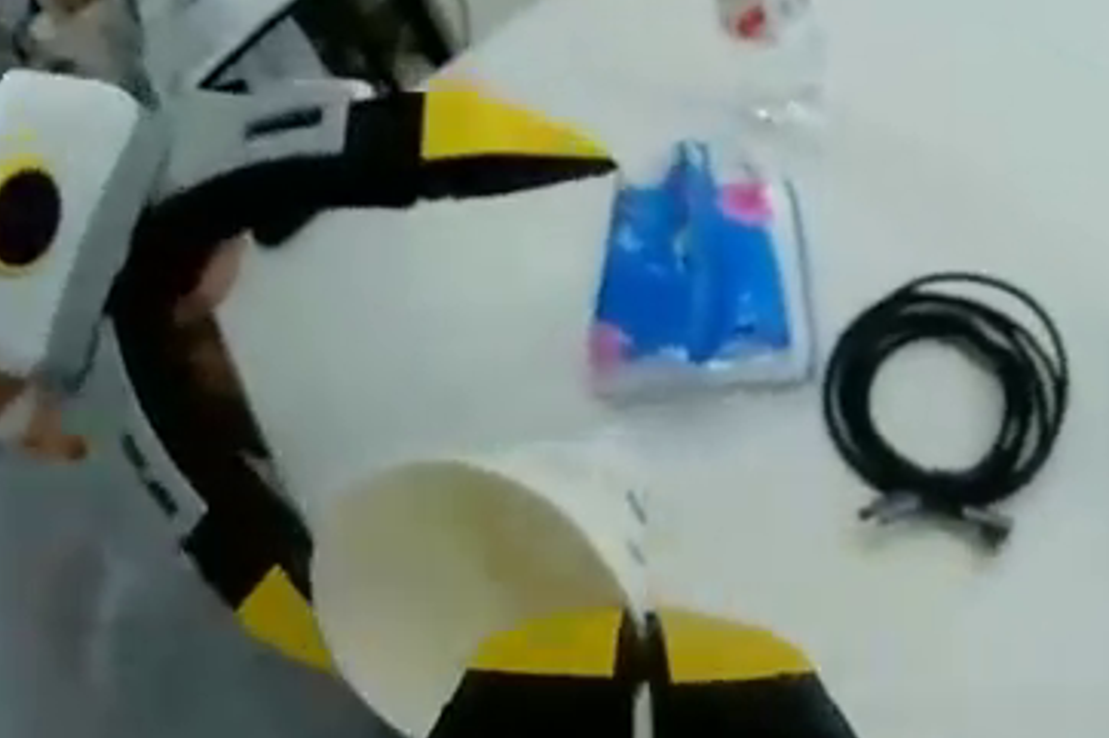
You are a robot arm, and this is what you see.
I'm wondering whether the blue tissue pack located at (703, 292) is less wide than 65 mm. No.
